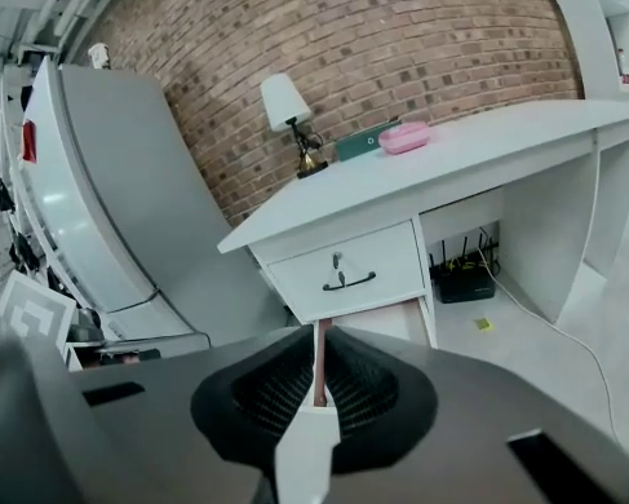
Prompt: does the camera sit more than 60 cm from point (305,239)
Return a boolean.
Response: False

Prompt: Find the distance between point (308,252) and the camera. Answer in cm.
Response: ~39.8 cm.

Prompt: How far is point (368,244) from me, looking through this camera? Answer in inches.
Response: ~14.6 in.

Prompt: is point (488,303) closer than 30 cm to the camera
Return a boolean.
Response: False

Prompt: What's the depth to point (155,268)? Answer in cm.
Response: ~54.3 cm.

